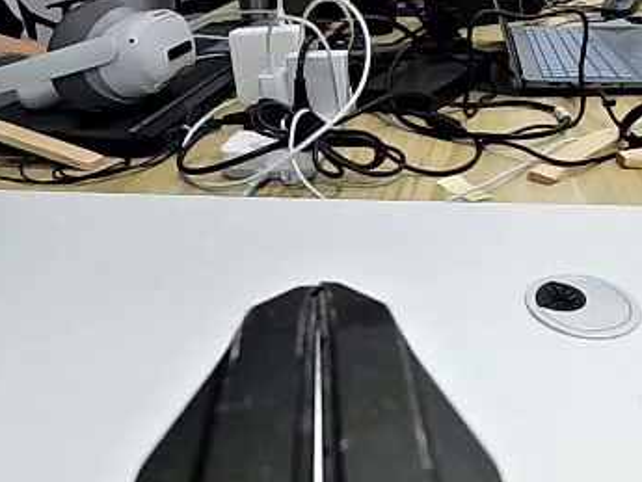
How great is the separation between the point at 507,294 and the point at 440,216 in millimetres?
98

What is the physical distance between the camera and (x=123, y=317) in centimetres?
32.4

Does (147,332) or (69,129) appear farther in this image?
(69,129)

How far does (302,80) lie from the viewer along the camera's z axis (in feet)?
1.717

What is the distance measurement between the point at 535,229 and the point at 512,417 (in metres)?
0.165

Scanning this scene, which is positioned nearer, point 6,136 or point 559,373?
point 559,373

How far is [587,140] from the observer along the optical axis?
1.625 feet

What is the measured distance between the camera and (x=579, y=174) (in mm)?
457

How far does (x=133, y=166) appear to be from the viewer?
1.800ft

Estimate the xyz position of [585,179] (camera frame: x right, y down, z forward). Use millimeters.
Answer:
(209, -48, 450)

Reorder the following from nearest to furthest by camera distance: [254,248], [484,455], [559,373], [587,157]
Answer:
[484,455], [559,373], [254,248], [587,157]

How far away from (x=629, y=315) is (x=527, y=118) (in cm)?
32.9

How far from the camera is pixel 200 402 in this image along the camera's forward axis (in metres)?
0.066

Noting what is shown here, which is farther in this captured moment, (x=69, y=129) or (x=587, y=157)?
(x=69, y=129)

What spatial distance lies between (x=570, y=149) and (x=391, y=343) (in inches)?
18.27

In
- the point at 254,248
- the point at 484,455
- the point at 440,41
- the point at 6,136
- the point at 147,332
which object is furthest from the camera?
the point at 440,41

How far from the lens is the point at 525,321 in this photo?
0.293 metres

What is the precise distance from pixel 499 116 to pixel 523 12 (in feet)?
1.756

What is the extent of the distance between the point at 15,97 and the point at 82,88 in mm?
100

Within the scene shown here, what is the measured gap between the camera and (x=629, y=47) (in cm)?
72.3

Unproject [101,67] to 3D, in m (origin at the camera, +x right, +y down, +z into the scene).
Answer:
(-0.228, -0.180, 0.594)

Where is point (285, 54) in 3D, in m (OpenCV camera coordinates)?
(-0.034, -0.178, 0.547)

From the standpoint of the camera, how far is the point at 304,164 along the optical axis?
48.4cm
